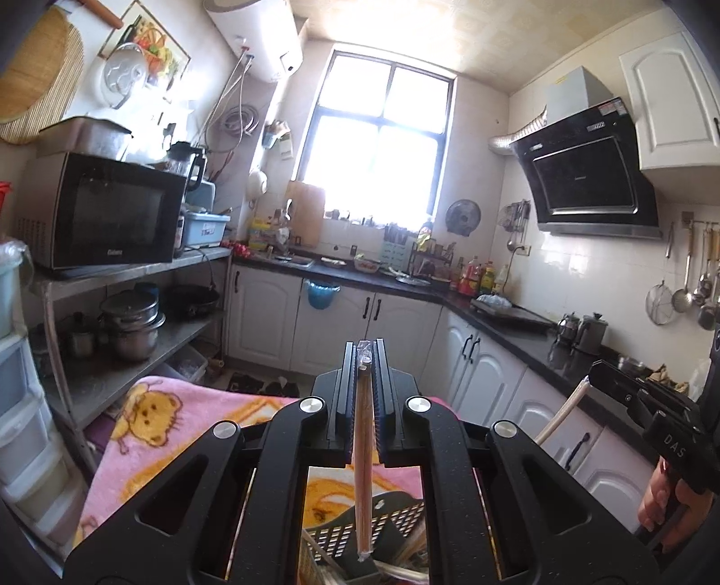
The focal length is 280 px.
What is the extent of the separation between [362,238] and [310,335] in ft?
2.83

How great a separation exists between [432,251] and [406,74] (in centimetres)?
169.5

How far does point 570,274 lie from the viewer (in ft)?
3.99

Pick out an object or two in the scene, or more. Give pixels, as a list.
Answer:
- clear plastic sleeve [362, 455]

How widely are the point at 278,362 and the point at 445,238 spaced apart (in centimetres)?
151.8

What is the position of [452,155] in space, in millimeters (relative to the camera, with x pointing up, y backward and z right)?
(1081, -2011, 764)

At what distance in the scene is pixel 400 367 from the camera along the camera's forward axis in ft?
5.48

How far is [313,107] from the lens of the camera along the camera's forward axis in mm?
1878

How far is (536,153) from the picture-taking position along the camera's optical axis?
46.48 inches

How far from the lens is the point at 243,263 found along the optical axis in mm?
1476

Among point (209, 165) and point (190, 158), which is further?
point (209, 165)

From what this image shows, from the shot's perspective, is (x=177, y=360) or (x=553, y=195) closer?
(x=177, y=360)

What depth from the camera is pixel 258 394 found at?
1416mm

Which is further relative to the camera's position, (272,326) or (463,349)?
(272,326)

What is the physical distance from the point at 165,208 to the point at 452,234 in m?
1.95

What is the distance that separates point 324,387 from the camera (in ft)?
0.29

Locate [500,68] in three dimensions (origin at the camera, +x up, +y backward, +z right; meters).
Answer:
(1.857, -1.567, 1.197)

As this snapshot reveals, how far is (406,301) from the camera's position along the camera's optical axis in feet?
5.21
